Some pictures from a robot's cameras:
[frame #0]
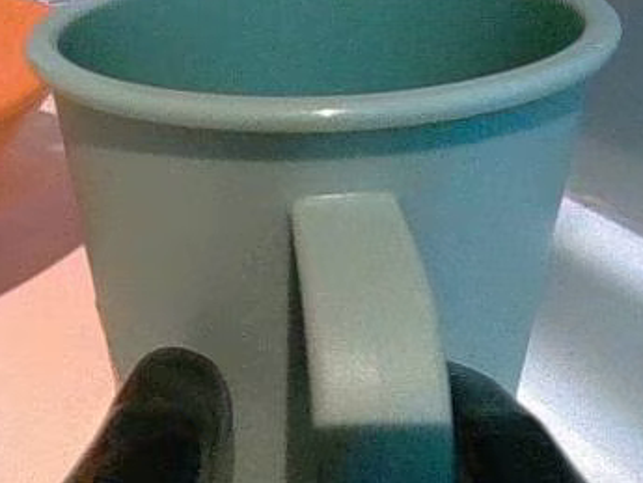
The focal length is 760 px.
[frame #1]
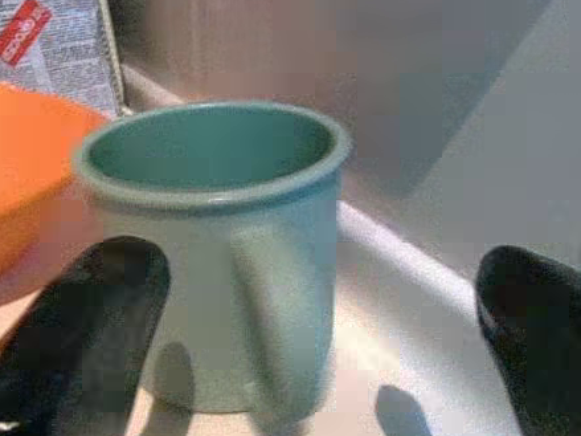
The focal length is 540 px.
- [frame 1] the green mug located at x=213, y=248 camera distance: 14 cm
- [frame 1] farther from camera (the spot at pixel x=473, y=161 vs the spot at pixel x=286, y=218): the spot at pixel x=473, y=161
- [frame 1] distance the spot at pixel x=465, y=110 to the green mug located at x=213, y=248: 8 cm
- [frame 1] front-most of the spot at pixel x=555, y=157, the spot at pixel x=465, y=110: the spot at pixel x=555, y=157
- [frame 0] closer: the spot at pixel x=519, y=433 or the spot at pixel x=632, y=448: the spot at pixel x=519, y=433
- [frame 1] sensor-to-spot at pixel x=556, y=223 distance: 15 cm
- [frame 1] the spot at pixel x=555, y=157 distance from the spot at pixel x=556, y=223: 2 cm
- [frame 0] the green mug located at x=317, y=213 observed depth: 9 cm
